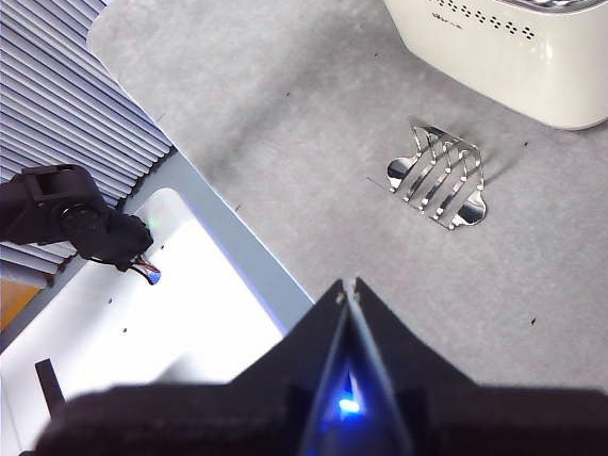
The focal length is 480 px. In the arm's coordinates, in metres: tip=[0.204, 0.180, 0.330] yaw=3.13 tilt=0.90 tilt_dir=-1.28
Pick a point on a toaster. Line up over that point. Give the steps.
Toaster: pixel (555, 30)
Where the gripper would land: (484, 404)
Error right in the picture: about 0.087 m
Error up in the picture: about 0.212 m
Picture right, in the arm's axes = (cos(yaw), sin(yaw)) = (cos(3.13), sin(3.13)) = (-1.000, 0.012)
Picture up, in the arm's axes = (-sin(yaw), cos(yaw)) = (-0.012, -1.000)
Move = error right * picture right + error up * picture up = 0.087 * (-1.000, 0.012) + 0.212 * (-0.012, -1.000) = (-0.090, -0.211) m
New position = tip + move = (0.204, 0.180) + (-0.090, -0.211) = (0.114, -0.031) m
Length of the move = sqrt((-0.090)^2 + (-0.211)^2) = 0.229 m
Lined up before the move (within 0.02 m)? 0.229 >= 0.02, so no
